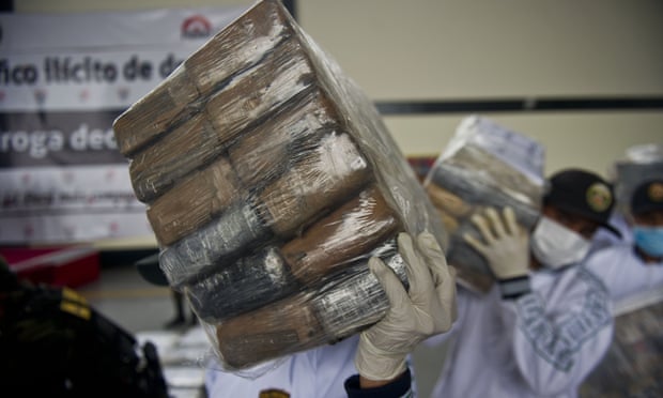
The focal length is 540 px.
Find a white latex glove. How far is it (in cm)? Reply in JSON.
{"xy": [407, 308], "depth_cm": 64.5}
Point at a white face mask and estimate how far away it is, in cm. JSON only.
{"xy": [557, 244], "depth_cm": 117.4}
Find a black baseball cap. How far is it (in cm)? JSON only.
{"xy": [582, 196], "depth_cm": 112.5}
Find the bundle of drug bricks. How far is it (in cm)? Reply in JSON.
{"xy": [483, 186], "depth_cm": 96.3}
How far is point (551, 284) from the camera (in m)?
1.209
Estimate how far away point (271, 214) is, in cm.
60.4
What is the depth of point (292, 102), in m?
0.598
